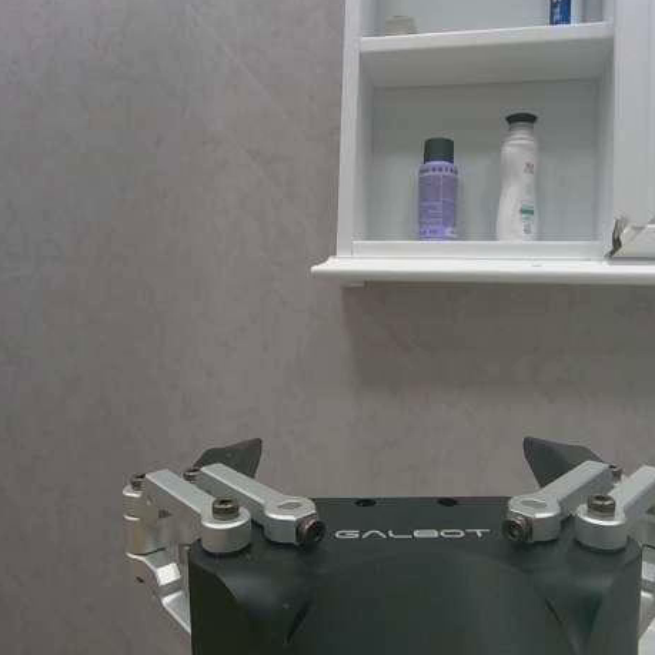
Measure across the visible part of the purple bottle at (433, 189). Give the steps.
Actual span ≈ 4.2 cm
Endpoints: (418, 189), (457, 189)
Apparent span = 457 - 418 = 39 px
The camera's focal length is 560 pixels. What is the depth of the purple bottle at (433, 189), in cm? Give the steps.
Distance = focal length · actual span / apparent span = 560 · 4.2 / 39 = 60.3 cm
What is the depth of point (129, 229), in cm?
76.4
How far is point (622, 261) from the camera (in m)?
0.530
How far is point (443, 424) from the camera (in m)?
0.670
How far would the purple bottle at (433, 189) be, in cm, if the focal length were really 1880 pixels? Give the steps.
Distance = focal length · actual span / apparent span = 1880 · 4.2 / 39 = 202.5 cm
